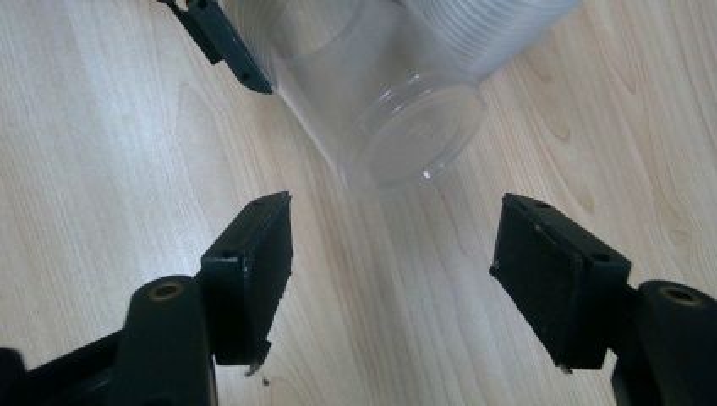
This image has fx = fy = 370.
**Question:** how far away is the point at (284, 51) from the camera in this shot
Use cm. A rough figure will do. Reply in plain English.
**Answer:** Depth: 12 cm.

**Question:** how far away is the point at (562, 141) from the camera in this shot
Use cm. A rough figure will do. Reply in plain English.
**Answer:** Depth: 24 cm.

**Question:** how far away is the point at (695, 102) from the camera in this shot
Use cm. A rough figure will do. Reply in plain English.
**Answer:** Depth: 26 cm.

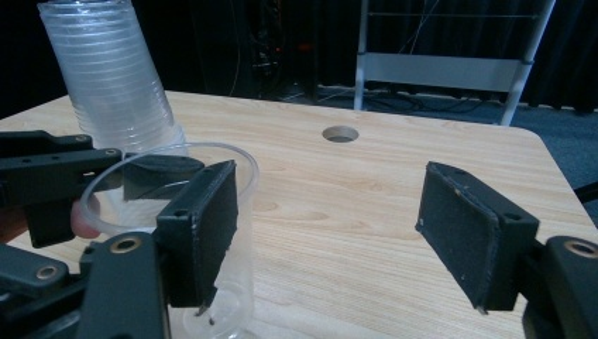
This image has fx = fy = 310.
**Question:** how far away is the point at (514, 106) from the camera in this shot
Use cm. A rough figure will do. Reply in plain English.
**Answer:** Depth: 145 cm.

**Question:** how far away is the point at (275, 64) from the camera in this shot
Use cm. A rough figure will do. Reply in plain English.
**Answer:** Depth: 193 cm.

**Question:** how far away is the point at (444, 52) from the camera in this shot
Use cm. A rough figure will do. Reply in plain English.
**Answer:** Depth: 185 cm.

